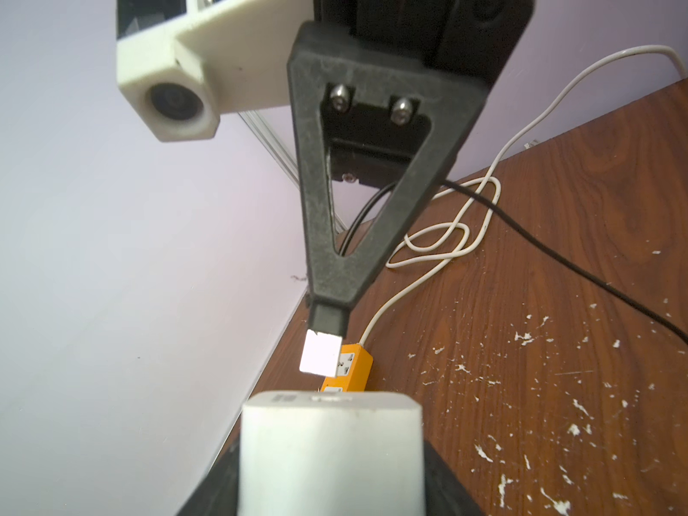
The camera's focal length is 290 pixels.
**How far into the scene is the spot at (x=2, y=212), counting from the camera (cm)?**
about 37.4 cm

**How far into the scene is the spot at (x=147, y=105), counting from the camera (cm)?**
about 11.4 cm

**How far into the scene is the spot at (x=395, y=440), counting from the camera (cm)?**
about 6.8 cm

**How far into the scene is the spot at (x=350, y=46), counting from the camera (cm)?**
about 9.7 cm

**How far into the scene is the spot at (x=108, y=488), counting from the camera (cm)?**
about 38.7 cm

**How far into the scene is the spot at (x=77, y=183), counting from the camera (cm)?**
about 44.2 cm

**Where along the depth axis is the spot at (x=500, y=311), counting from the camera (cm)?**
about 33.5 cm

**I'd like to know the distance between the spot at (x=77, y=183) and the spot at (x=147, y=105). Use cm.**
about 47.7 cm

